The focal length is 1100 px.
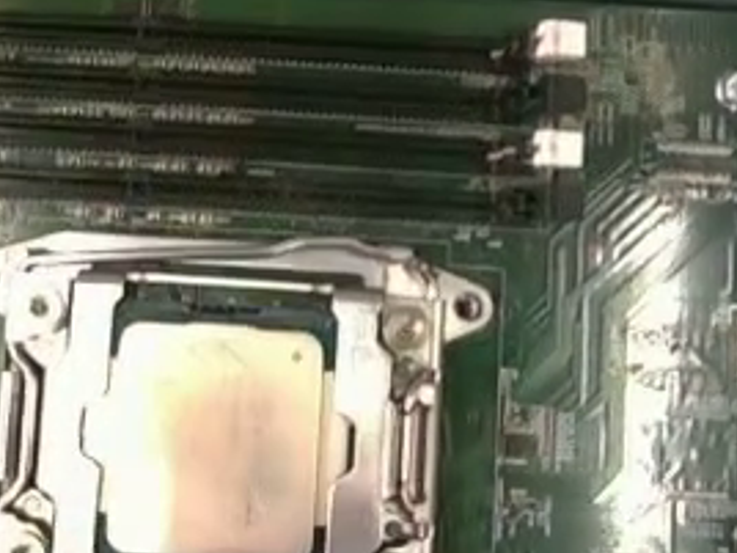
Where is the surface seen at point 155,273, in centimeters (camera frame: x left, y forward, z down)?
(4.1, 20.5, -0.1)

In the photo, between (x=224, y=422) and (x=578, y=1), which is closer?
(x=224, y=422)

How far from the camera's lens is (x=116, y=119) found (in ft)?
0.685

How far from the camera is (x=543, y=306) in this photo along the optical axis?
0.219 m

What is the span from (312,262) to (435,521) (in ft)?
0.178

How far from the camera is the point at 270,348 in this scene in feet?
0.670

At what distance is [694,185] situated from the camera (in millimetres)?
223

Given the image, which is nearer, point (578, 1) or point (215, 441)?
point (215, 441)

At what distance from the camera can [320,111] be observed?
0.214 meters

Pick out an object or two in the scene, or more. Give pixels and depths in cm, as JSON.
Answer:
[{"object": "cpu", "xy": [207, 433], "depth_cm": 20.2}]

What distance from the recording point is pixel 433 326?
0.211 meters

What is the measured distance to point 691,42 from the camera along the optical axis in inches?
8.86

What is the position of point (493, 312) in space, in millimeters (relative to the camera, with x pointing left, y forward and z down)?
(-24, 217, 7)

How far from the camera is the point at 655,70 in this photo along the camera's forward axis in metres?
0.224

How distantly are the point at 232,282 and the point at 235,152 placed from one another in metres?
0.026

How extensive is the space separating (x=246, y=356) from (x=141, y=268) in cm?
2.6

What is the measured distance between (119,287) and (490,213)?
0.240ft
